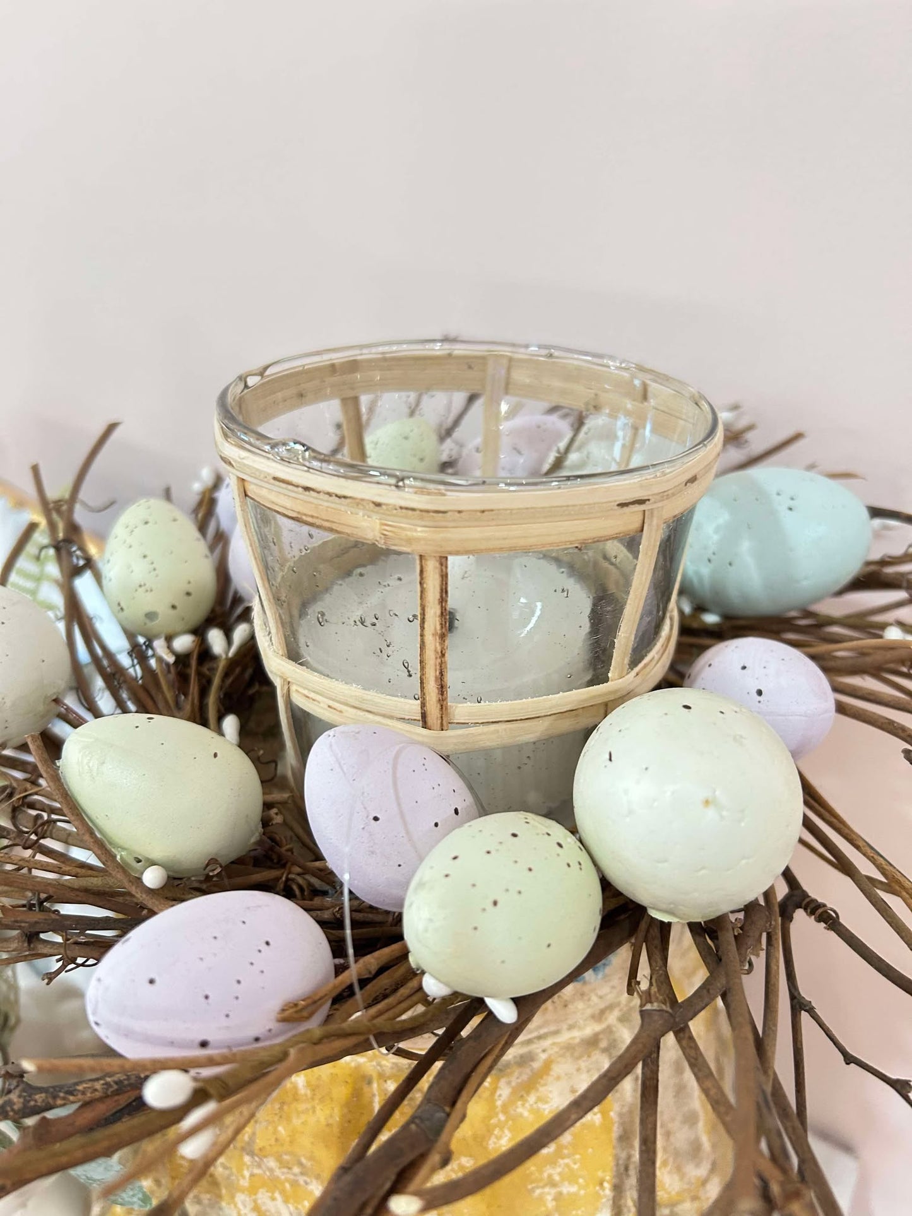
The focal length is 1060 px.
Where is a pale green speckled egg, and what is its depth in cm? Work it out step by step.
Pixel: (163, 792)
Edge pixels: (64, 748), (258, 831)
Size in pixels = sqrt((258 - 64)**2 + (831 - 748)**2) = 211 px
Actual size ~ 4.0 cm
Depth = focal length * actual size / size in pixels = 1060 * 4.0 / 211 = 20.1 cm
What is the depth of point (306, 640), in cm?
22.2
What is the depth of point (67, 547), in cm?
30.1
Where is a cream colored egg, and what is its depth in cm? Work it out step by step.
Pixel: (687, 802)
Edge pixels: (616, 710), (755, 895)
Size in pixels = sqrt((755 - 616)**2 + (895 - 710)**2) = 231 px
Actual size ~ 3.9 cm
Depth = focal length * actual size / size in pixels = 1060 * 3.9 / 231 = 17.9 cm
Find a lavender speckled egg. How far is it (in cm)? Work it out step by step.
Pixel: (209, 977)
Edge pixels: (88, 1013), (326, 940)
Size in pixels = sqrt((326 - 88)**2 + (1013 - 940)**2) = 249 px
Actual size ~ 4.1 cm
Depth = focal length * actual size / size in pixels = 1060 * 4.1 / 249 = 17.5 cm
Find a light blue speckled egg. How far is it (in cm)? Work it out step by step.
Pixel: (774, 541)
Edge pixels: (686, 568), (866, 515)
Size in pixels = sqrt((866 - 686)**2 + (568 - 515)**2) = 188 px
Actual size ~ 4.5 cm
Depth = focal length * actual size / size in pixels = 1060 * 4.5 / 188 = 25.4 cm
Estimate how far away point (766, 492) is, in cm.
25.5
